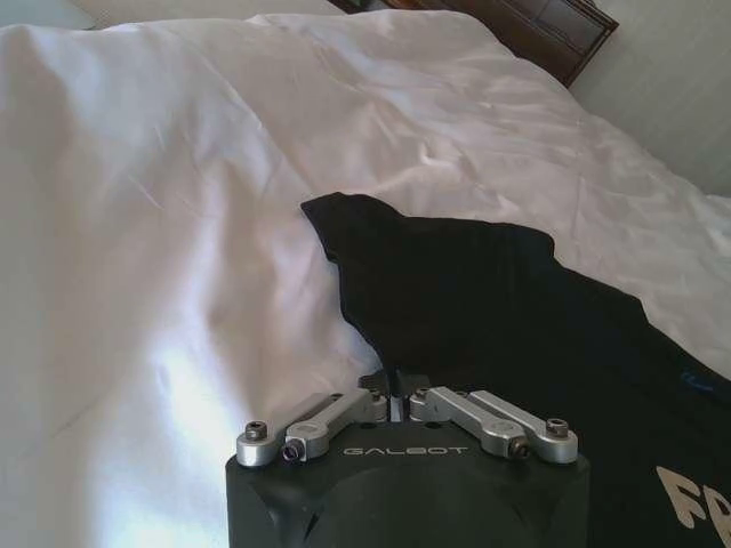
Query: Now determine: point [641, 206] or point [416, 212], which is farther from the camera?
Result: point [641, 206]
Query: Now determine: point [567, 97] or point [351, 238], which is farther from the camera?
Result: point [567, 97]
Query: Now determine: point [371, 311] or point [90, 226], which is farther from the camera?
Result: point [371, 311]
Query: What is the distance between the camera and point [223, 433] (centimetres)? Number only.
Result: 18.5
